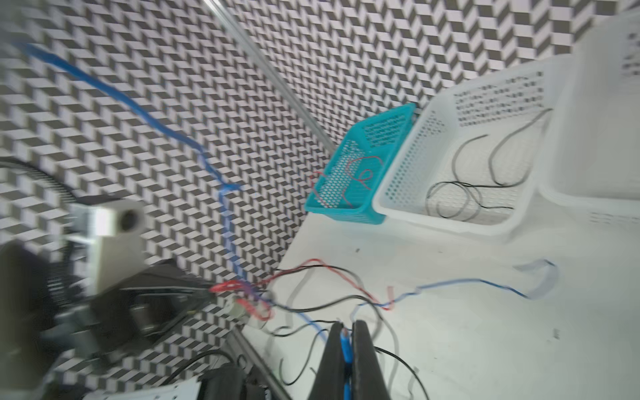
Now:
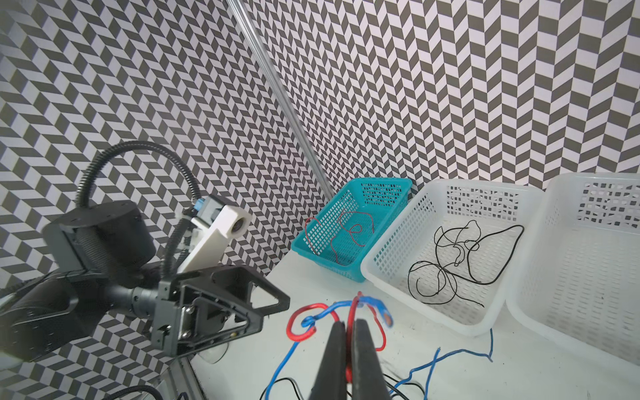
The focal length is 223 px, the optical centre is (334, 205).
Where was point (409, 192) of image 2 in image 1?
[414, 118]
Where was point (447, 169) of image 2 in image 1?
[451, 75]
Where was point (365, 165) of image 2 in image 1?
[359, 104]
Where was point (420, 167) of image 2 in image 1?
[420, 84]
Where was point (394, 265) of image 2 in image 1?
[409, 196]
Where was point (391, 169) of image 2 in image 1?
[390, 99]
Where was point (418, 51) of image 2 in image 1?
out of view
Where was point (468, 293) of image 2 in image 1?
[495, 201]
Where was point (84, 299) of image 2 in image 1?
moved
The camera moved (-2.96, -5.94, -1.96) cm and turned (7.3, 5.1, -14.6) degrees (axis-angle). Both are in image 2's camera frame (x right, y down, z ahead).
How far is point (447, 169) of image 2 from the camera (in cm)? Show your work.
In image 1: (451, 75)
Lens distortion: small, but non-square pixels can throw off triangulation
Estimated depth ≈ 58.6 cm
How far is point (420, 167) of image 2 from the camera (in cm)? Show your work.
In image 1: (420, 84)
Lens distortion: small, but non-square pixels can throw off triangulation
Estimated depth ≈ 63.7 cm
